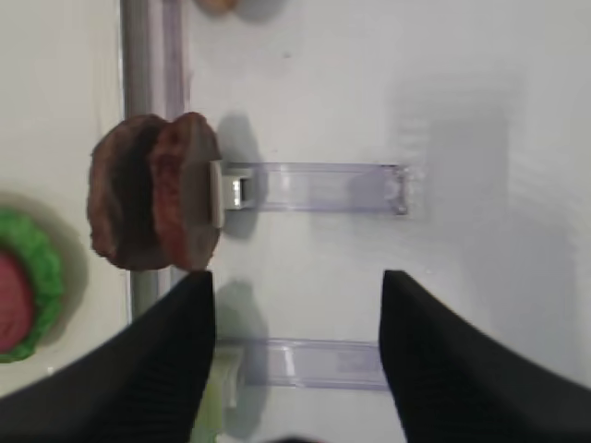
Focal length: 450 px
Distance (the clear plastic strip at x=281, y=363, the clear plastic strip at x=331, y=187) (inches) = 5.1
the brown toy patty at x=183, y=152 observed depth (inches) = 8.8
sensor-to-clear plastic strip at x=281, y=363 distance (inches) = 12.7
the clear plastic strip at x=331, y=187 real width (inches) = 1.3
